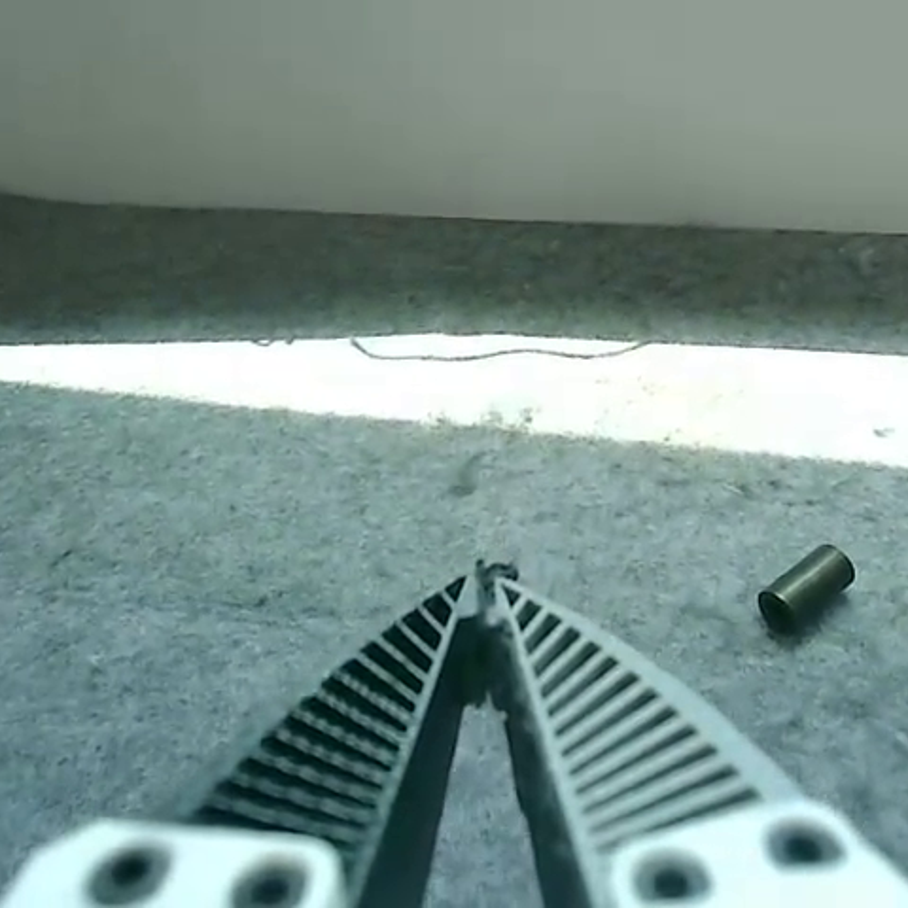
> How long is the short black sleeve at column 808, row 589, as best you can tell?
3.7 centimetres
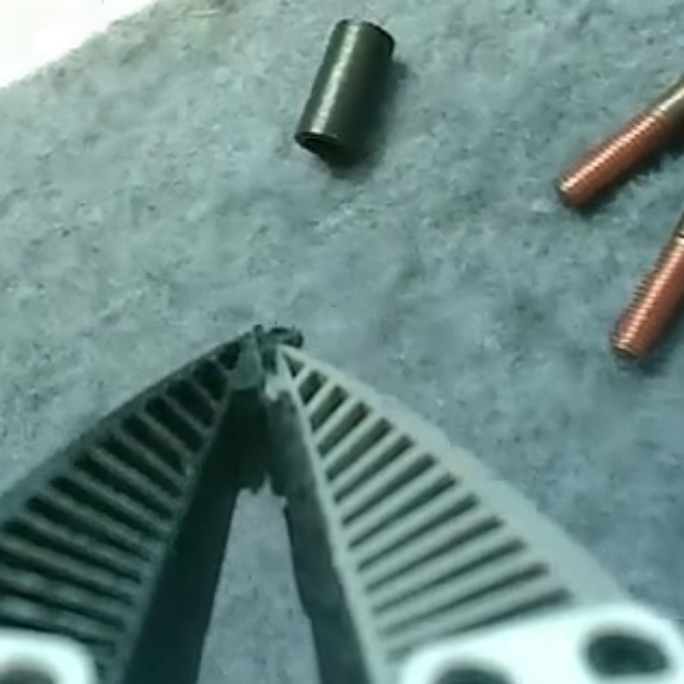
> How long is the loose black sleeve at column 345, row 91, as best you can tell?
3.8 centimetres
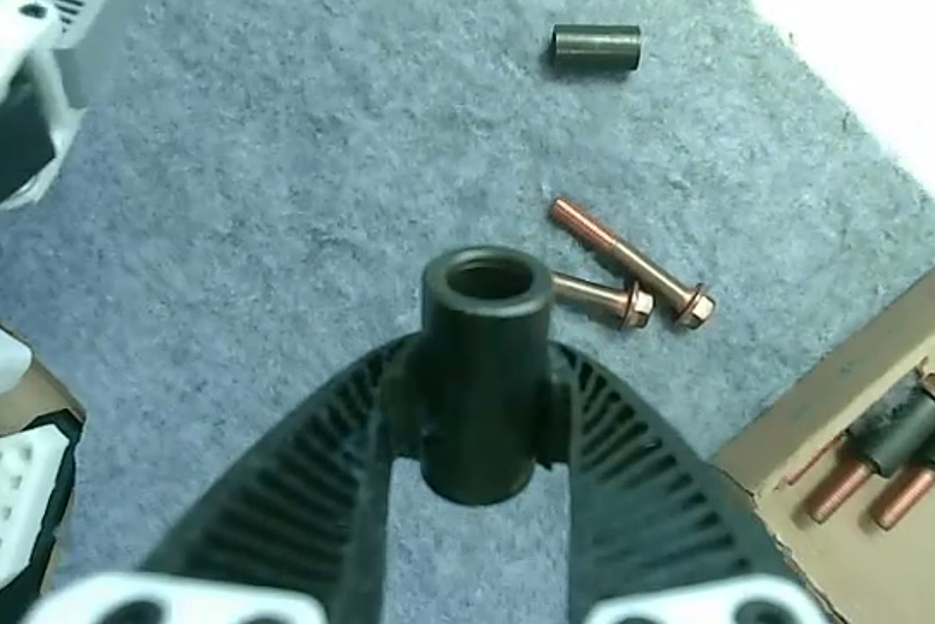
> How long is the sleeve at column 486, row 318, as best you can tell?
3.7 centimetres
